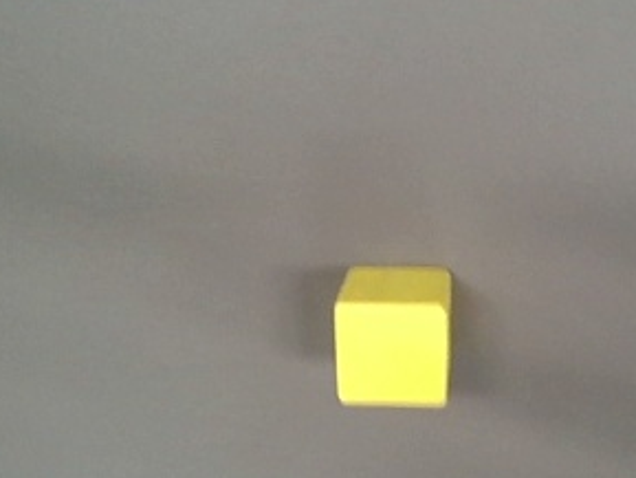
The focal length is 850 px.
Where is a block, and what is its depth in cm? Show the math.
Position in the image: (395, 335)
Edge pixels: (390, 407), (394, 268)
Size in pixels = sqrt((394 - 390)**2 + (407 - 268)**2) = 139 px
Actual size ~ 6.5 cm
Depth = focal length * actual size / size in pixels = 850 * 6.5 / 139 = 39.7 cm
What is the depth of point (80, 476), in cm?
46.9
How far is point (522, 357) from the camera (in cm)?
42.5
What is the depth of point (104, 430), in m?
0.458
